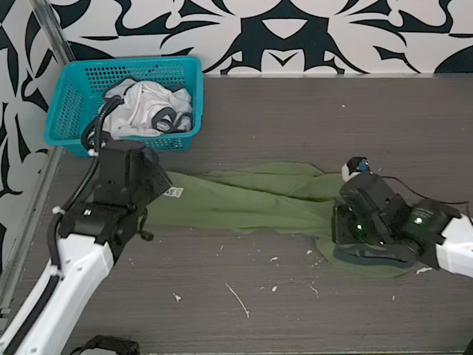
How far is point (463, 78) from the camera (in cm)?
125.7
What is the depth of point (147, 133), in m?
0.967
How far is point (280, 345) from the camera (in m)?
0.801
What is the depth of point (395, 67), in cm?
126.8
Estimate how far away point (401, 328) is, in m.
0.817
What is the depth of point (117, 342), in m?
0.667
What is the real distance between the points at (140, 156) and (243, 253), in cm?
38.8
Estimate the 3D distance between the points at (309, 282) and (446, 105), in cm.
65.2
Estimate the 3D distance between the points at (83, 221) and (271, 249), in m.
0.454
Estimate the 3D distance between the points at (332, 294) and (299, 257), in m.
0.096
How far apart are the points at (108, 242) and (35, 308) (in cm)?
10.6
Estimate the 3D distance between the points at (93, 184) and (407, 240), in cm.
43.8
